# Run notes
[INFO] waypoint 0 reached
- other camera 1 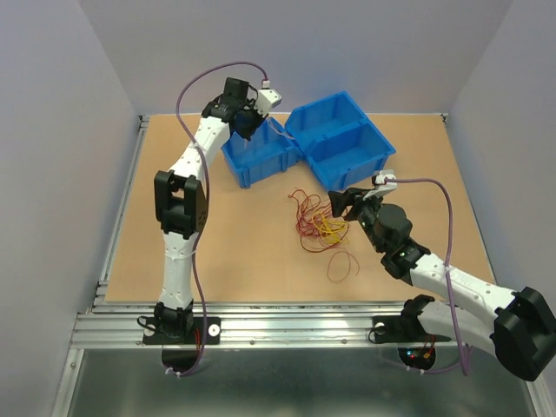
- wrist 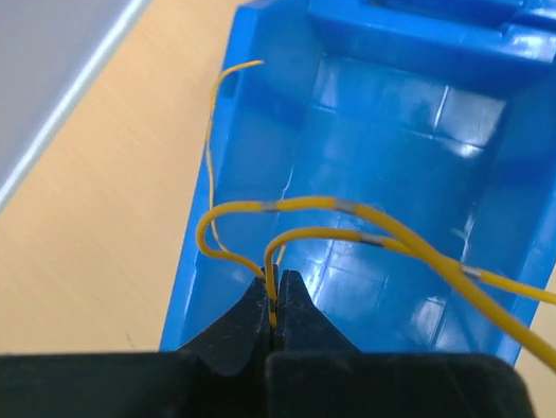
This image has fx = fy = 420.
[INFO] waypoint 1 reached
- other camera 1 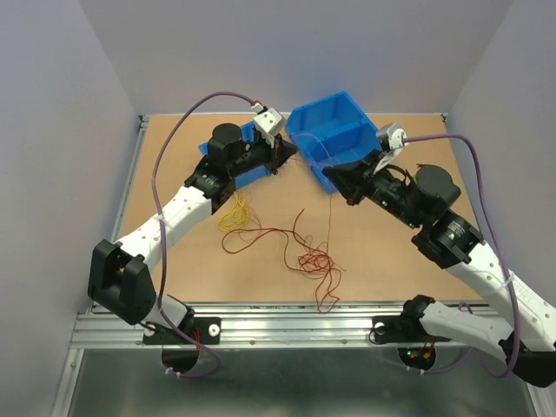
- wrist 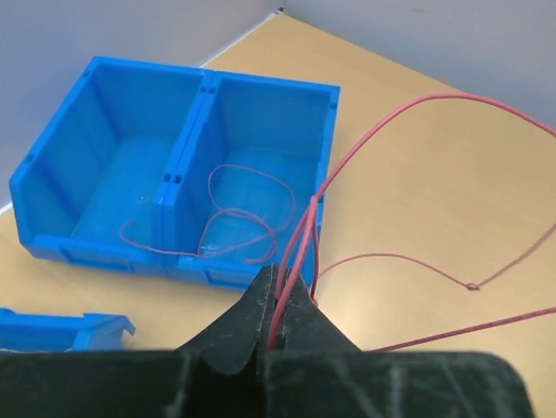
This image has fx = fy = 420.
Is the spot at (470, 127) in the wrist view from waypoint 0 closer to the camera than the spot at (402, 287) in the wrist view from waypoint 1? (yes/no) yes
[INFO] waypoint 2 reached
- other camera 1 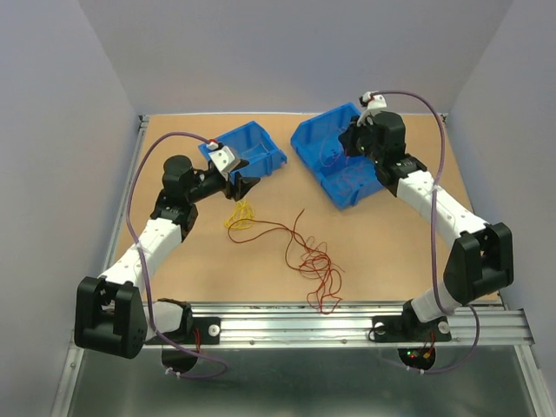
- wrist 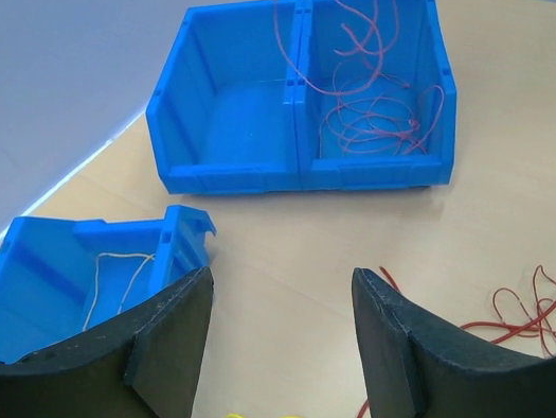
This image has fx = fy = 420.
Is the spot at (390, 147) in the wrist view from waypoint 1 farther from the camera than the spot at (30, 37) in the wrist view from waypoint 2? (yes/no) yes
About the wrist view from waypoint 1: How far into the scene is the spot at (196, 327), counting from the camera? 17.2 inches
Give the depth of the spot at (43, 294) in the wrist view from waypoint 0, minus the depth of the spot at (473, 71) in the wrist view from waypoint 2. -7.5 inches
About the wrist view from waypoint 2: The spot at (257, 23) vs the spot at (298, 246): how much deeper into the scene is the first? 4.3 inches
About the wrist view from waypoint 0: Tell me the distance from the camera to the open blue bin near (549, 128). 6.7 inches
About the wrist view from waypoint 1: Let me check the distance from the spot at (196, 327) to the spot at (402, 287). 9.1 inches
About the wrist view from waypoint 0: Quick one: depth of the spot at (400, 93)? 10.2 inches
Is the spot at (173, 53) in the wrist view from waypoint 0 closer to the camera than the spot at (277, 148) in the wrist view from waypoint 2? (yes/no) yes
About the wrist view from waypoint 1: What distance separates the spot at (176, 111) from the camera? 21.8 inches
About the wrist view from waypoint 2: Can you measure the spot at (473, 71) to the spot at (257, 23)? 11.5 inches
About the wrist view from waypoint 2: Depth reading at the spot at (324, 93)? 22.2 inches
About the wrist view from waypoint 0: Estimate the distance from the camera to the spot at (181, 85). 12.1 inches
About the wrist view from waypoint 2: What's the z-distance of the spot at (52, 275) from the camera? 15.3 inches
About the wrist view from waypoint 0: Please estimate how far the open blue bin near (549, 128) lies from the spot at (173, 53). 9.8 inches
